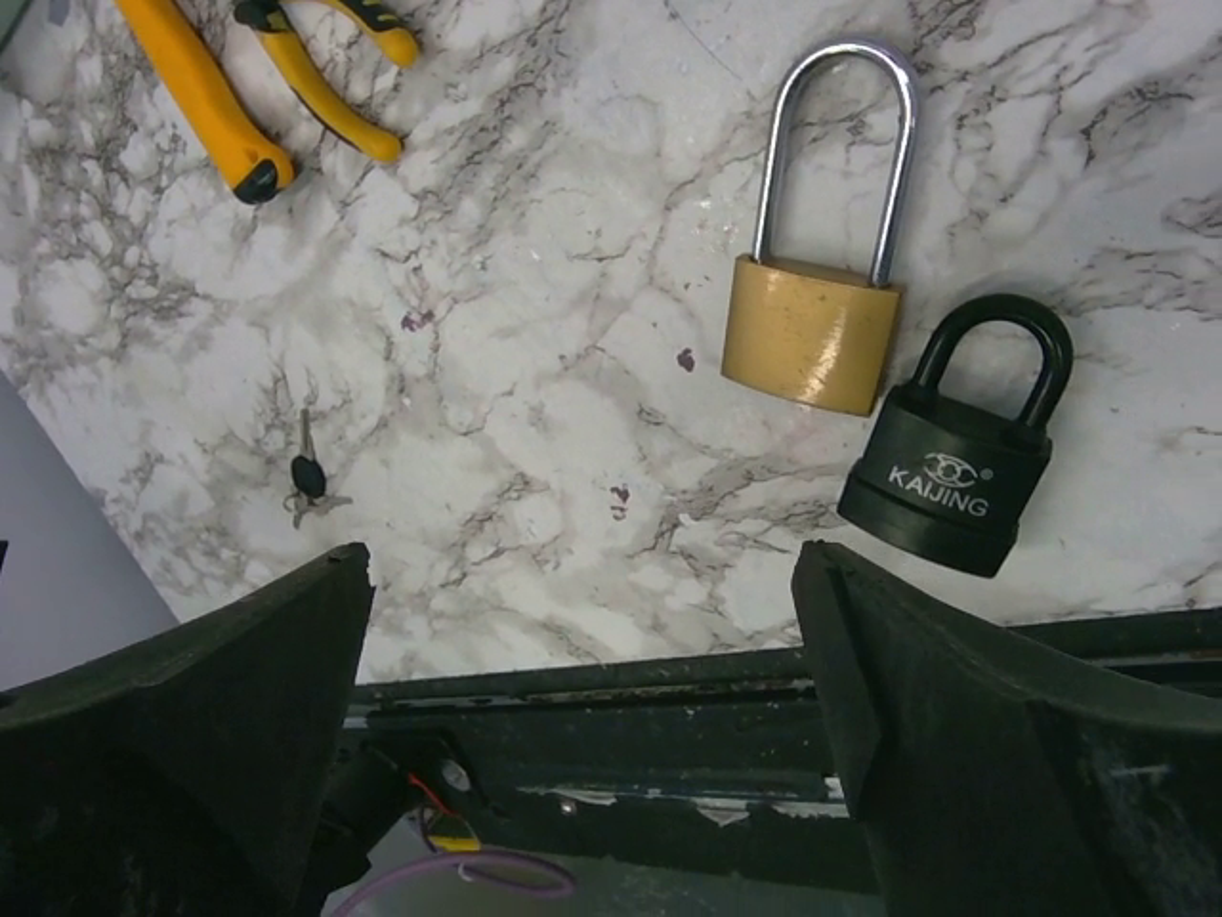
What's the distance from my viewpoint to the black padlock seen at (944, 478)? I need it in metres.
About 0.238 metres

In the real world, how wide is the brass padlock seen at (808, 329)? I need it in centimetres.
About 4.5 centimetres

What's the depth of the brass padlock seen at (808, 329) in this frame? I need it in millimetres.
About 250 millimetres

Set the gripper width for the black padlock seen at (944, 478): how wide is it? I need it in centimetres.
About 5.1 centimetres

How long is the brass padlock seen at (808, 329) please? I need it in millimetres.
About 111 millimetres

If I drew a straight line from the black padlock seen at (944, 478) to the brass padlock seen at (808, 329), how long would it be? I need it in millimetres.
About 65 millimetres

